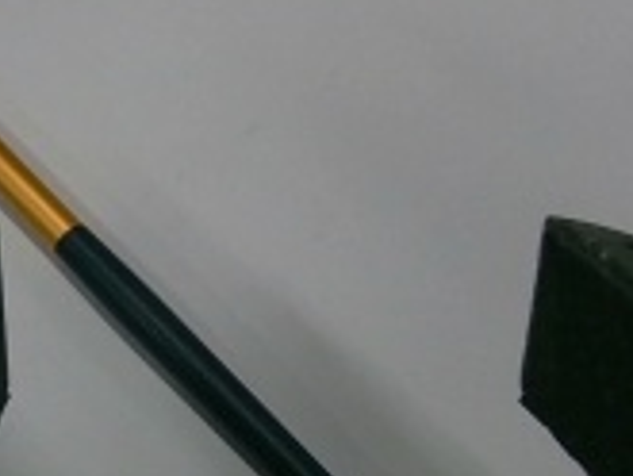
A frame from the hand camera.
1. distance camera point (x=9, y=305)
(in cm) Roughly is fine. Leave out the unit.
14
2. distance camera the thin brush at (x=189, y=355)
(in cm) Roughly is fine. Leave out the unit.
14
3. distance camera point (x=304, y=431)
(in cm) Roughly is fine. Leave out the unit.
14
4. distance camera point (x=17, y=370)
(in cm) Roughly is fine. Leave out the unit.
14
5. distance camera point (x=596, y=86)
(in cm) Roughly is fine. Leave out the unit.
18
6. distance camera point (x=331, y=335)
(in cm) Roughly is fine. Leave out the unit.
15
